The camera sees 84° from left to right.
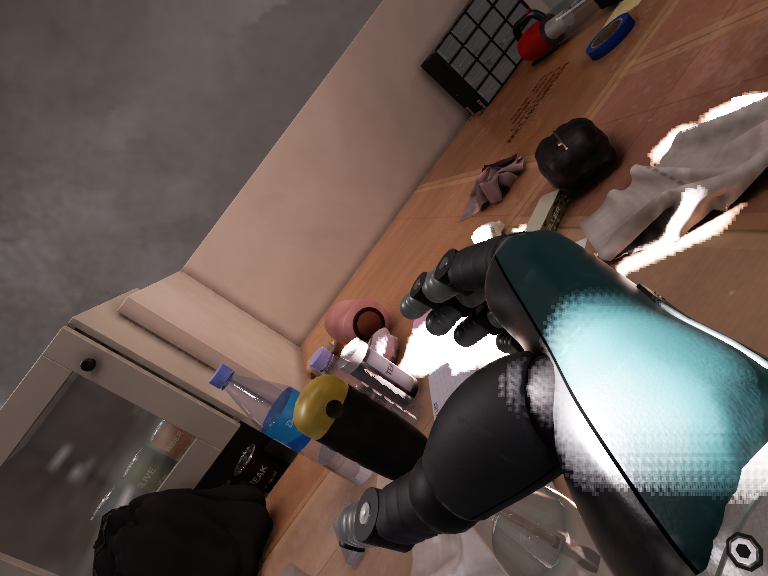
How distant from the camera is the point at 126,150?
9.177 feet

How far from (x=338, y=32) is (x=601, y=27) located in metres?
2.30

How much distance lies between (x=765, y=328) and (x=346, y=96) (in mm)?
1664

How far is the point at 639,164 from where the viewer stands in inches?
25.82

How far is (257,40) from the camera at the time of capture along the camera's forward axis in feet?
9.45

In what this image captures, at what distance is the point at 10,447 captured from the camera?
3.068 feet

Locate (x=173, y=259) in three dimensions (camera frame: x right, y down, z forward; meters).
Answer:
(-1.466, -0.199, 2.962)

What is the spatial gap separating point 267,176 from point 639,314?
1763 mm

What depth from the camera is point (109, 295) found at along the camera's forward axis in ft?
9.52

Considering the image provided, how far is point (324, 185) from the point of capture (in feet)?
5.80

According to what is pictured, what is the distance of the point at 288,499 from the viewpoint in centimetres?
96.5

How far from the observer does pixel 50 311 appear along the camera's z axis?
2.83 metres

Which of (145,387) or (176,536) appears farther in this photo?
(145,387)

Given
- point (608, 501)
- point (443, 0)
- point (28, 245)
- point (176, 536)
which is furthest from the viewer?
point (28, 245)

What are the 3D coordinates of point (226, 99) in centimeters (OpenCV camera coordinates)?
(-107.1, -128.1, 289.1)

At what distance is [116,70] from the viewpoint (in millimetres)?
2718

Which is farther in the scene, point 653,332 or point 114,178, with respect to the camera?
point 114,178

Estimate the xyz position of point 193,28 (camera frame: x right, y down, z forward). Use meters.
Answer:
(-1.247, -1.698, 2.783)

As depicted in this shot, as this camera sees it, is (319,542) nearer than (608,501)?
No

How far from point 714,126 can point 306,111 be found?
1.46 meters

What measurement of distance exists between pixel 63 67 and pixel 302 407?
11.295ft

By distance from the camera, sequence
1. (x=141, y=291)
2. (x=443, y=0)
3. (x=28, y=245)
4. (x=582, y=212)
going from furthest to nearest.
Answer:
(x=28, y=245) → (x=443, y=0) → (x=141, y=291) → (x=582, y=212)

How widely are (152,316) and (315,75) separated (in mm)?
2455
